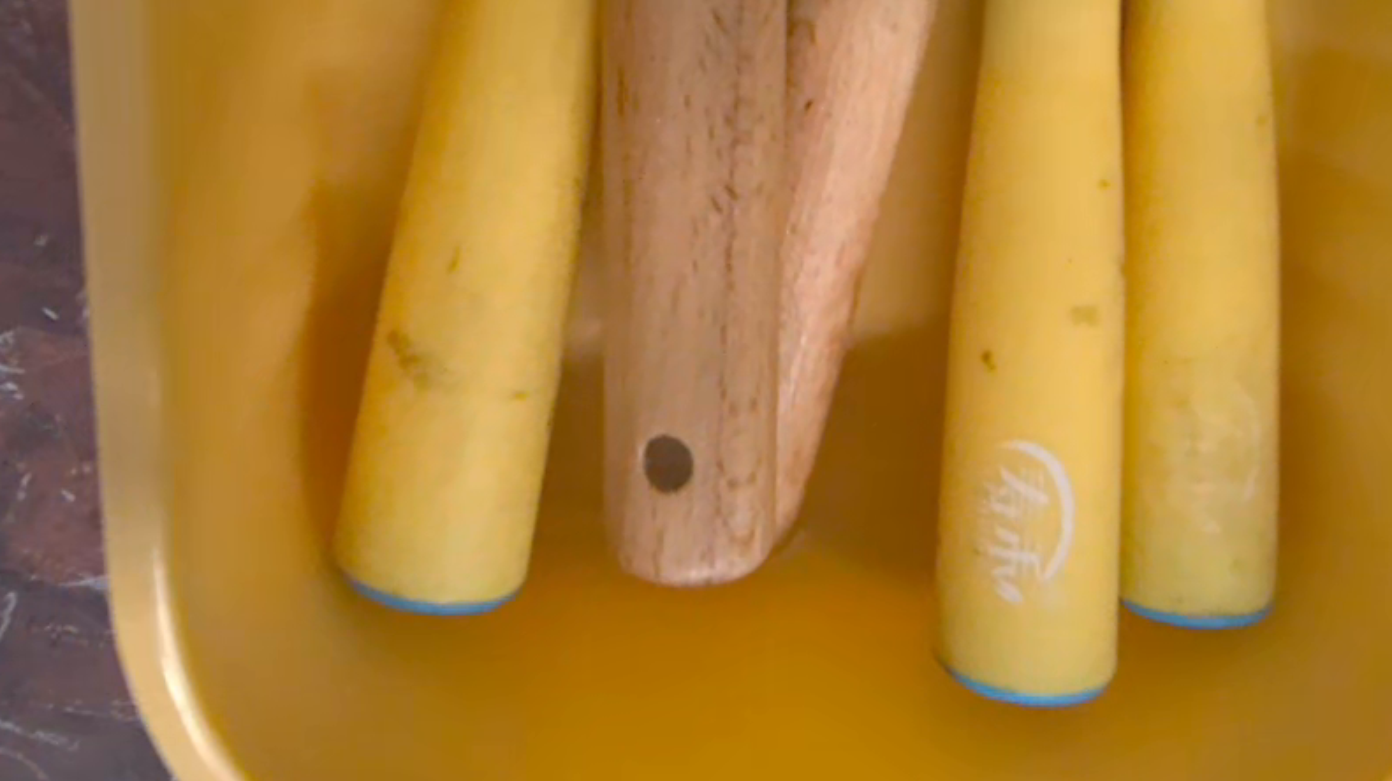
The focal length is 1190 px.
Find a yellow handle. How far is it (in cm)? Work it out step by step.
Position in the image: (463, 364)
Opposite edges: (412, 160), (583, 192)
Span in pixels = √((583 − 412)² + (192 − 160)²) = 174 px
Physical span ≈ 2.1 cm
Distance from the camera = focal length × physical span ÷ span in pixels = 1190 × 2.1 ÷ 174 = 14.4 cm
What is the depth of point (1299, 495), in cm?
17.1
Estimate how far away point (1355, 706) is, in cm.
15.8
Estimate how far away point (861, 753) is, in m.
0.160
